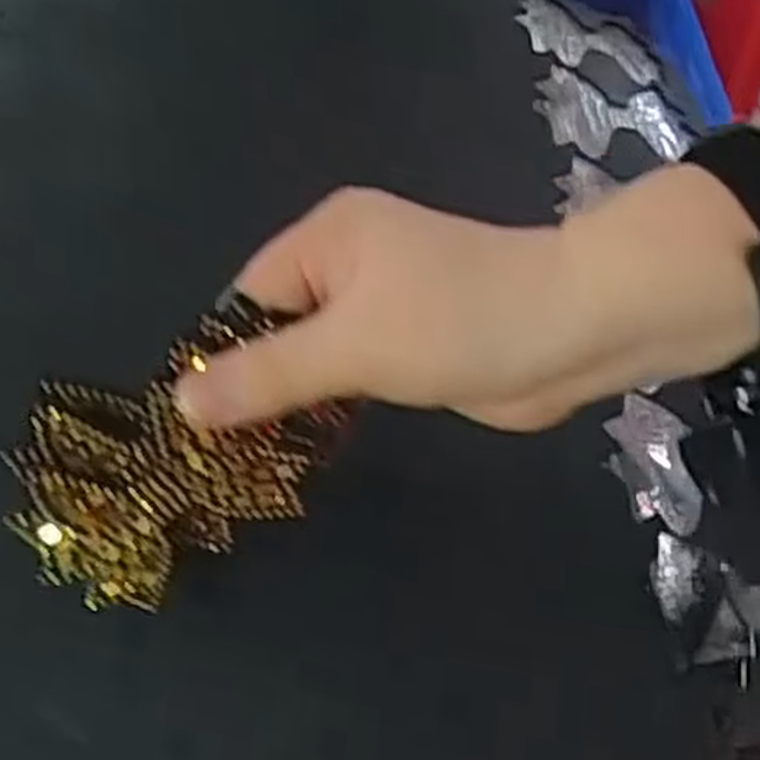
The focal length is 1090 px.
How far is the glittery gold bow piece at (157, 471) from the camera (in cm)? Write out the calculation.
Edge pixels: (53, 586), (339, 400)
Actual size ≈ 9.8 cm
Apparent size = √((339 - 53)² + (586 - 400)²) = 341 px
Depth = focal length × actual size / apparent size = 1090 × 9.8 / 341 = 31.3 cm
